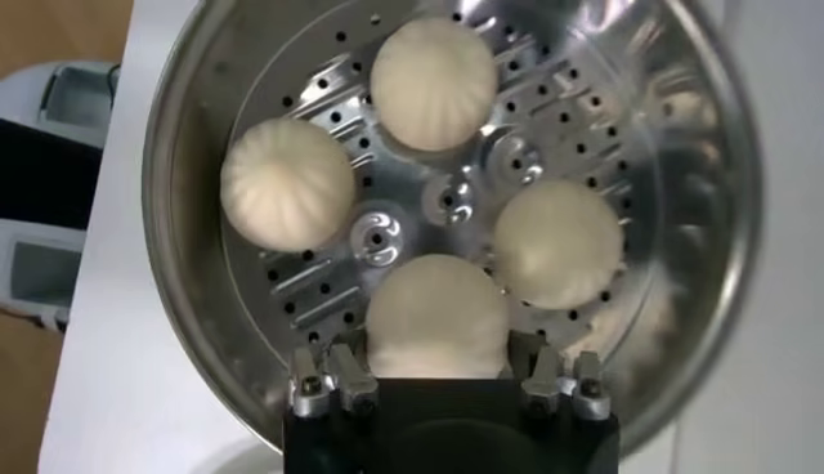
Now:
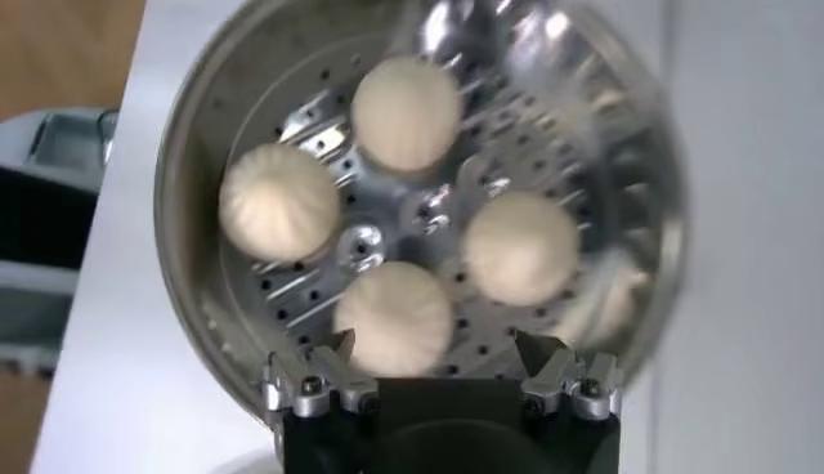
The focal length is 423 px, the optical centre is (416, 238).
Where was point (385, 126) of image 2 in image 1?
[408, 101]
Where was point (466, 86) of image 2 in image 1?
[502, 55]
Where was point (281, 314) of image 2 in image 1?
[289, 308]
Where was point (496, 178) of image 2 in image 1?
[531, 162]
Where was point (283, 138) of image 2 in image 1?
[293, 110]
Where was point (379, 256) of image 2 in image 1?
[395, 249]
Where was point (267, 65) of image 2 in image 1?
[274, 24]
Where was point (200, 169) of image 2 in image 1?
[198, 146]
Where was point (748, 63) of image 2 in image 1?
out of view
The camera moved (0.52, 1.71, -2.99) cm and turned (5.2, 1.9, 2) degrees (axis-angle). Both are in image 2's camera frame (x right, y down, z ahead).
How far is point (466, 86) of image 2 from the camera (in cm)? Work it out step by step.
Same point in image 1: (502, 55)
Lens distortion: small
With the camera's turn undone = (502, 55) rotated by (-5.2, -1.9, -2) degrees = (479, 97)
Disparity in x = 479 - 466 = 13 px
Pixels from centre = 479 - 416 = 63 px
Depth = (focal length * move right - pixels from centre * move ahead) / disparity = (423 * 0.52 - 63 * (-2.99)) / 13 = (219.96 - (-188.37)) / 13 = 408.33 / 13 = 31.4 cm
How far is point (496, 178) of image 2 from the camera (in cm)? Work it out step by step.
Same point in image 1: (531, 162)
Lens distortion: small
With the camera's turn undone = (531, 162) rotated by (-5.2, -1.9, -2) degrees = (513, 198)
Disparity in y = 198 - 178 = 20 px
Pixels from centre = 198 - 238 = -40 px
Depth = (focal length * move down - pixels from centre * move ahead) / disparity = (423 * 1.71 - (-40) * (-2.99)) / 20 = (723.33 - 119.6) / 20 = 603.73 / 20 = 30.2 cm
